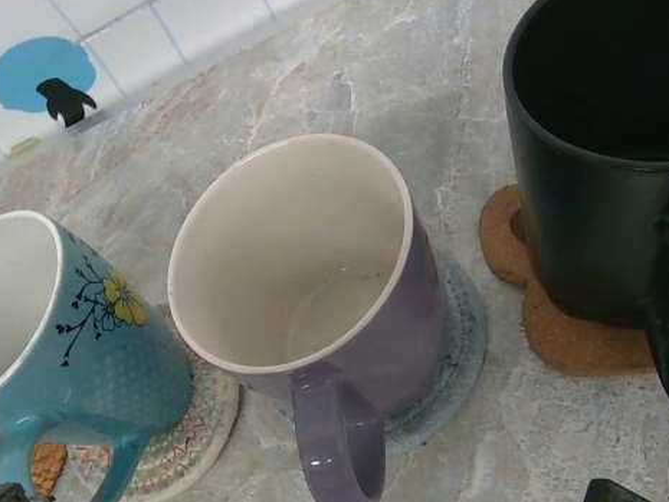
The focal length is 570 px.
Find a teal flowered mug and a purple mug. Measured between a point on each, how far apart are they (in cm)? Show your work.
Teal flowered mug: at (13, 341), depth ≈ 24.6 cm
Purple mug: at (304, 285), depth ≈ 25.5 cm
Difference across the image ≈ 13.0 cm
Depth difference = 25.5 - 24.6 = 0.9 cm
Straight-line distance = √(difference across the image² + depth difference²) = √(13.0² + 0.9²) = 13.0 cm
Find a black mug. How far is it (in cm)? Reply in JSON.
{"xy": [633, 148], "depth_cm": 22.2}
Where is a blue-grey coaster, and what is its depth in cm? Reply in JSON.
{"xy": [465, 341], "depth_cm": 23.1}
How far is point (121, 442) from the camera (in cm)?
24.4
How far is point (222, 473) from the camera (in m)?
0.257
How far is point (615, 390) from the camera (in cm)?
20.6
